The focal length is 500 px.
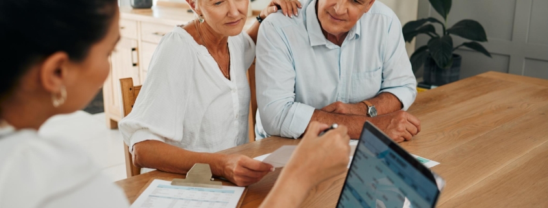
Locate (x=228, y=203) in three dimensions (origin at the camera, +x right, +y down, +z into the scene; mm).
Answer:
(-106, 231, 1173)

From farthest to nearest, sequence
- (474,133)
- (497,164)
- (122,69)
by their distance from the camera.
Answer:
(122,69) > (474,133) > (497,164)

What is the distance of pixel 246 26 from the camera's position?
2916 mm

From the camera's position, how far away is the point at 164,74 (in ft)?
4.75

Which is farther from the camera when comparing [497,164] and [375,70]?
[375,70]

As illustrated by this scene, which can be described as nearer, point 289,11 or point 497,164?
point 497,164

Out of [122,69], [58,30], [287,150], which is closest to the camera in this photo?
[58,30]

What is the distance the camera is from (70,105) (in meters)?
0.71

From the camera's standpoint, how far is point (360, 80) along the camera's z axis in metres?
1.92

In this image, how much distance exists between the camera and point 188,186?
49.2 inches

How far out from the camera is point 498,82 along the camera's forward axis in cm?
233

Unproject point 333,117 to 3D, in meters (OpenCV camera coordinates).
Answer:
(0.20, 0.05, 1.68)

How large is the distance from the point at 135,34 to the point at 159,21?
15.3 inches

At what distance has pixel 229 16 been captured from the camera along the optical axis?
1581mm

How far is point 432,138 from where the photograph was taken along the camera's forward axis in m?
1.63

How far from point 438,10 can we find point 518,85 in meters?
1.48

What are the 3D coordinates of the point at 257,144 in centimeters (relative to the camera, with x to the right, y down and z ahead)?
(-5, 13, 157)

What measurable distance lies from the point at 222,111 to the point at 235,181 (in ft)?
1.41

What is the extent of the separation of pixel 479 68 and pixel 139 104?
3.23 m

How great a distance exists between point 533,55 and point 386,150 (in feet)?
10.6

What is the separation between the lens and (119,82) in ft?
5.31

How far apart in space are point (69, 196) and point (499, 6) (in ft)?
12.2

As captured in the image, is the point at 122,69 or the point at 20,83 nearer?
the point at 20,83
